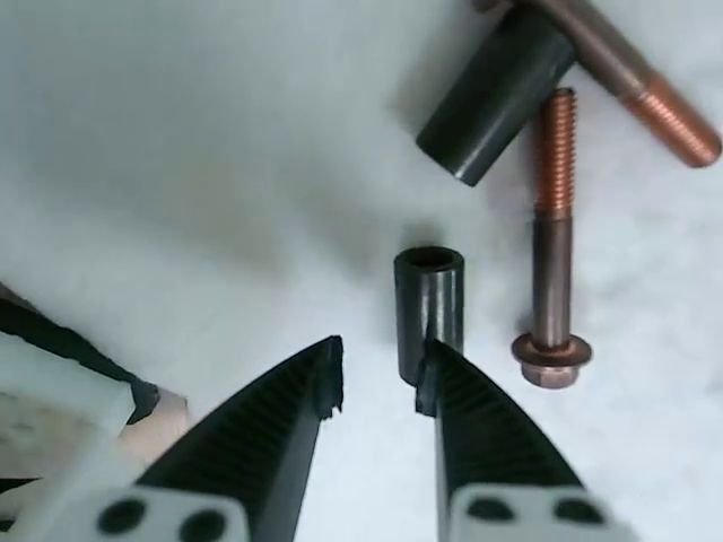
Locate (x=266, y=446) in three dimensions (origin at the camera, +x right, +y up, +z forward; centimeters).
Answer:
(-1.9, -3.1, 9.1)

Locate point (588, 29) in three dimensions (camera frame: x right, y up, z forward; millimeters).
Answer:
(46, 52, 109)

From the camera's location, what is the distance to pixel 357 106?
124mm

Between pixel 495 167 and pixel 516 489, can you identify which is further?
pixel 495 167

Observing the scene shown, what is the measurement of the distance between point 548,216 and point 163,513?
104mm

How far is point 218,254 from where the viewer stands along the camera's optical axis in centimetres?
13.7

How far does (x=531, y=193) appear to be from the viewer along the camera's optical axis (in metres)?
0.135

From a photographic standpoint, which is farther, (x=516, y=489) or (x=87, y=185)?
(x=87, y=185)

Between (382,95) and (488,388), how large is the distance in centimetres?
7.3

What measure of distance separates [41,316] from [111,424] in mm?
37

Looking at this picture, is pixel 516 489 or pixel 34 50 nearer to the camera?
pixel 516 489

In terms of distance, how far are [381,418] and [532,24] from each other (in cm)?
11.6

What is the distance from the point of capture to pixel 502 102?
4.33 inches

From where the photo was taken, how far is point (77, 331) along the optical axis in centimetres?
14.8

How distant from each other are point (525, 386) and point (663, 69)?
94 millimetres

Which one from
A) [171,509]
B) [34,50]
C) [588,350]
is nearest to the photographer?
[171,509]

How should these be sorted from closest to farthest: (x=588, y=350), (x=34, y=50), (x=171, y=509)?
(x=171, y=509) → (x=34, y=50) → (x=588, y=350)

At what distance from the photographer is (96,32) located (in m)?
0.118

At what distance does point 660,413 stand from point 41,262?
19.0 centimetres

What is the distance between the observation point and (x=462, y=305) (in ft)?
0.448

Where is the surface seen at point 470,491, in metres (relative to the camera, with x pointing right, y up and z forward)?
(0.015, -0.033, 0.076)

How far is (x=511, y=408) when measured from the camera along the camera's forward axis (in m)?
0.103

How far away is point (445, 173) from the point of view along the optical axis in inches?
5.17
